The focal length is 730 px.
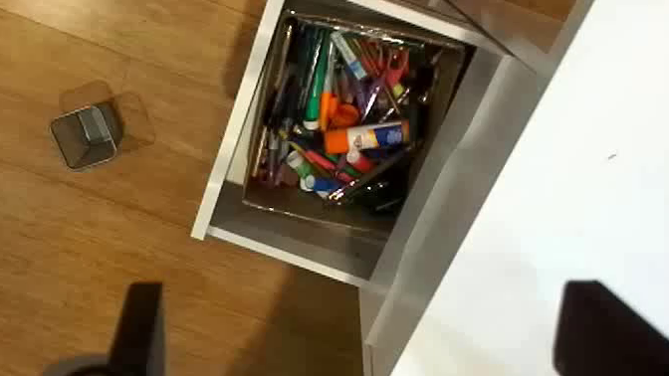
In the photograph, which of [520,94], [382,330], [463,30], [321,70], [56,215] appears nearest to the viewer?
[520,94]

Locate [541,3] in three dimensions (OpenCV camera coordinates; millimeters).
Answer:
(333, -302, 1293)

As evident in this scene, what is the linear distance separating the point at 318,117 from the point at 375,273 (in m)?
0.201

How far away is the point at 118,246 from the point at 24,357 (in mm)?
373

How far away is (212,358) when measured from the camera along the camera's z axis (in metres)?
1.526

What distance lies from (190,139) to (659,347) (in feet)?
4.212

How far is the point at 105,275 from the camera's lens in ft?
4.802

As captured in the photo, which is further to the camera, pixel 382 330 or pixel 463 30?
pixel 463 30

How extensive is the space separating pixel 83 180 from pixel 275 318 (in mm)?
481

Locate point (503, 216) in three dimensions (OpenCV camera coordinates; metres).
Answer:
(0.123, 0.022, 0.567)

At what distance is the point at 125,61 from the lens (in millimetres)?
1323

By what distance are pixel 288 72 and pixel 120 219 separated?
68.2 cm

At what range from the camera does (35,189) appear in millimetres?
1406

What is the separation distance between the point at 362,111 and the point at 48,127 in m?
0.747

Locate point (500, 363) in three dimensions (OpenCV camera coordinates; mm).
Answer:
(132, 143, 609)

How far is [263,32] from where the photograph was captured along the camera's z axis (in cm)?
79.6

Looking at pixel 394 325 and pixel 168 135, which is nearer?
pixel 394 325

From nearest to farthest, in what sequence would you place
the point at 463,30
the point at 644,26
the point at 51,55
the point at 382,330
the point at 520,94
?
the point at 644,26
the point at 520,94
the point at 382,330
the point at 463,30
the point at 51,55

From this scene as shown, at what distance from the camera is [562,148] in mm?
549

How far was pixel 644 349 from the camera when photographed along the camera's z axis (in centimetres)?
13.5

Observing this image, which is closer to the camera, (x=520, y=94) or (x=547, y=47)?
(x=520, y=94)

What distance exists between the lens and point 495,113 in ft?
2.111

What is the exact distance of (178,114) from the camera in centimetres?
135.5
